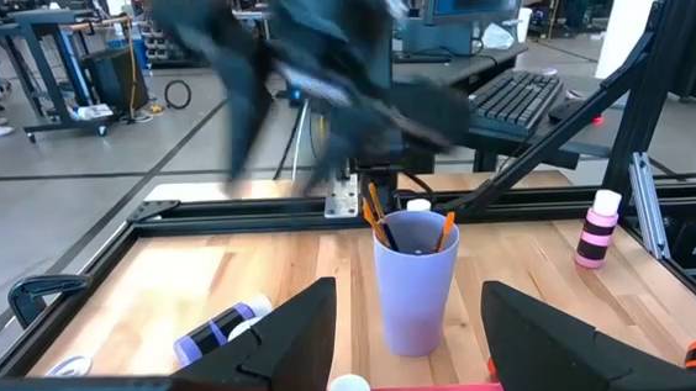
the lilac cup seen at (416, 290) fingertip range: 24.5 centimetres
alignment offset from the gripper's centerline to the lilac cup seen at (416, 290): 2.6 centimetres to the right, 11.7 centimetres down
